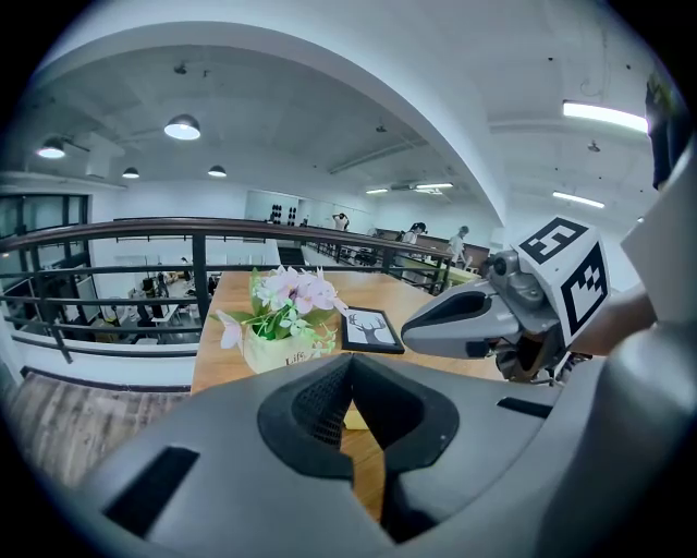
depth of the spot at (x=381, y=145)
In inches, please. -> Approx. 141.4 inches.
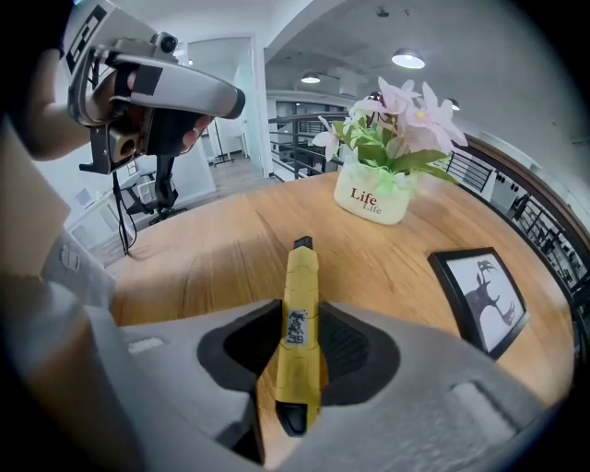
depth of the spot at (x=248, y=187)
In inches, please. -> Approx. 86.5 inches.
